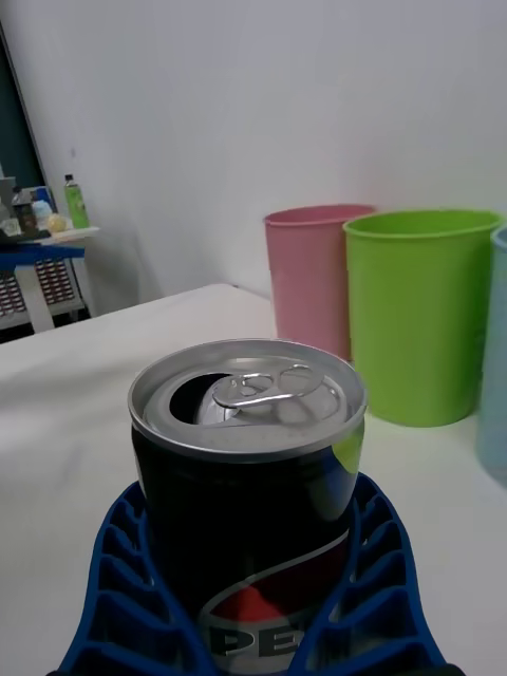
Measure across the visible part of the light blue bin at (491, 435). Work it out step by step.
Actual size ≈ 22.6 cm
Edge pixels: (492, 233), (492, 475)
Size in the image = 475 - 233 = 242 px
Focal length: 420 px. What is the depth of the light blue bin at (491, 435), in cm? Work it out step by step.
Distance = focal length * actual size / size in the image = 420 * 22.6 / 242 = 39.2 cm
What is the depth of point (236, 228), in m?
0.987
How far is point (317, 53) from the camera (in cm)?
62.0
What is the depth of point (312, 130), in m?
0.679
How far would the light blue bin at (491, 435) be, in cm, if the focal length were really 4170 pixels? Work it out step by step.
Distance = focal length * actual size / size in the image = 4170 * 22.6 / 242 = 389.4 cm
